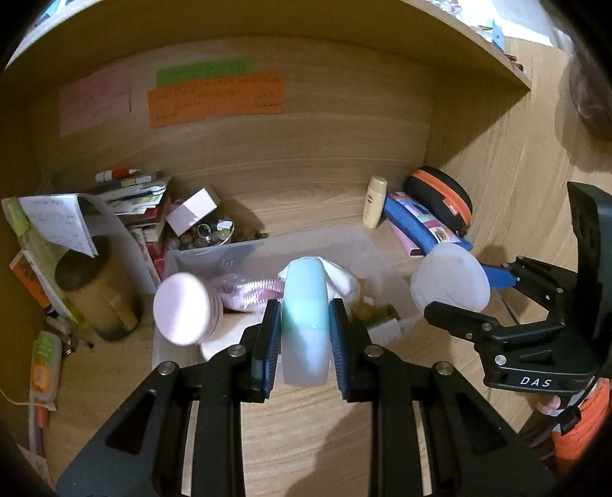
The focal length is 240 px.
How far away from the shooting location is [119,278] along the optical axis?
20.5 cm

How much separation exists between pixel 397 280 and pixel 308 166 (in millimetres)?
246

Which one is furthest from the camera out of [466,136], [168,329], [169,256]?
[466,136]

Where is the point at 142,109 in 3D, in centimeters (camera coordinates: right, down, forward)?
(-23.5, -19.9, 23.4)

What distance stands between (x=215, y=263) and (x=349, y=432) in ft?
0.81

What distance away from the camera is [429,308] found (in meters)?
0.14

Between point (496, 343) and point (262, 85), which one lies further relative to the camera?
point (262, 85)

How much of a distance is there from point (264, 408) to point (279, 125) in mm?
376

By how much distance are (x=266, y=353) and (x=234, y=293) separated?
12.6 centimetres

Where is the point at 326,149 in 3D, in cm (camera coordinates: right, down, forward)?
(3.6, -16.8, 38.0)

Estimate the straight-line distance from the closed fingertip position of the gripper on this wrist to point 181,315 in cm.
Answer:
10.7

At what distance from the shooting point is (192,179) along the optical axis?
331 millimetres

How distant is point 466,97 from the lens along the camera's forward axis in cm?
29.4

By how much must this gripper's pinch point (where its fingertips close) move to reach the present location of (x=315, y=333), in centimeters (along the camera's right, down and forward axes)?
(0.5, 0.5, -2.6)

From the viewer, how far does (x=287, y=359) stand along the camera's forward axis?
104 millimetres

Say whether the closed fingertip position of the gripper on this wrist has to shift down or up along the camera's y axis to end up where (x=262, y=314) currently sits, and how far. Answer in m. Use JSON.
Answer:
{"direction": "down", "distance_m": 0.026}

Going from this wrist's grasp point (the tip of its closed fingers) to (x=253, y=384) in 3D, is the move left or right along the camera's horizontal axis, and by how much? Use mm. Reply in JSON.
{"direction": "left", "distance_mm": 17}

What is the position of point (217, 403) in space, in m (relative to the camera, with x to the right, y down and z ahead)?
(-0.025, 0.043, 0.052)

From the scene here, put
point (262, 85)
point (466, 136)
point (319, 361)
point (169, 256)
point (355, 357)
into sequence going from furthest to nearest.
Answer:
point (466, 136)
point (262, 85)
point (169, 256)
point (319, 361)
point (355, 357)

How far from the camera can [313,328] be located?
0.11 m

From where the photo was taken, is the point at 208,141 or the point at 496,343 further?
the point at 208,141

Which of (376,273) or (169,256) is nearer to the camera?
(169,256)

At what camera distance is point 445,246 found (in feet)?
0.54

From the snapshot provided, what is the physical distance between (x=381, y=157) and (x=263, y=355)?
43.9 centimetres

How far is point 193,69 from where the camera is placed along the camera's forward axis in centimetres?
23.0

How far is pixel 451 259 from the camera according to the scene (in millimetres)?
157

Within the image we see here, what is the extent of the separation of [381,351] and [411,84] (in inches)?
18.59
